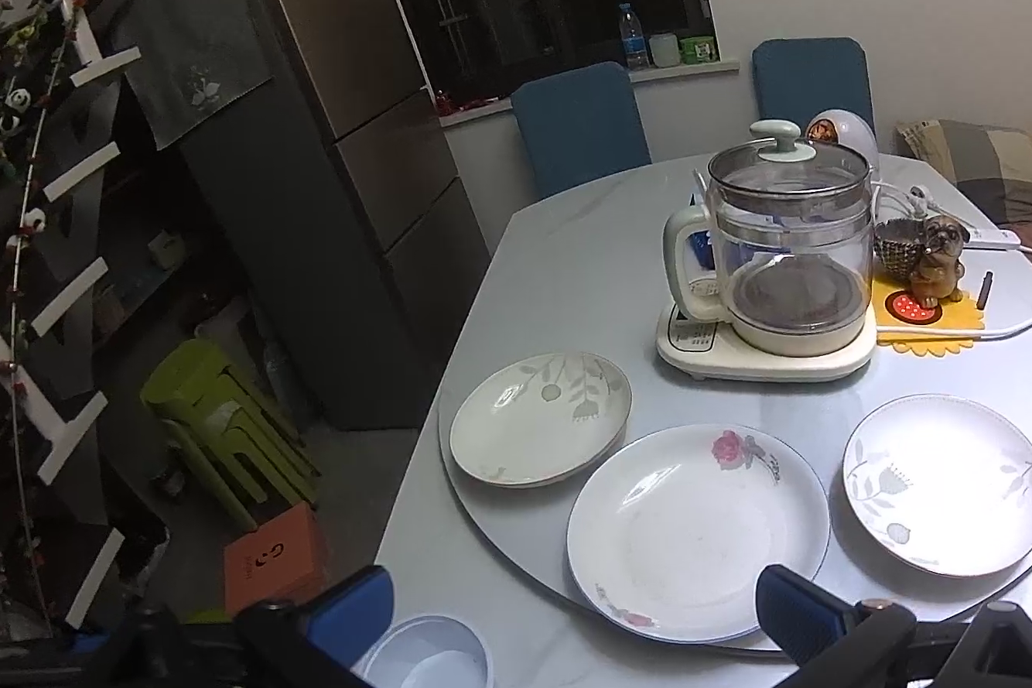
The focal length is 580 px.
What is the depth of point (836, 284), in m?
0.462
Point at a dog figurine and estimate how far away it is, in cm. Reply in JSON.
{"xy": [938, 274], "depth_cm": 53.6}
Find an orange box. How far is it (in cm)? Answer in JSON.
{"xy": [280, 560], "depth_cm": 149.0}
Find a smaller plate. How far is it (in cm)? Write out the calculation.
Pixel: (547, 413)
Edge pixels: (459, 466), (622, 373)
Size in pixels = sqrt((622 - 459)^2 + (466 - 373)^2) = 188 px
Physical size ≈ 18.5 cm
Distance = focal length * physical size / size in pixels = 580 * 18.5 / 188 = 57.1 cm
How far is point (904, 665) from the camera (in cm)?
7.6
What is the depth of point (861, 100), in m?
1.376
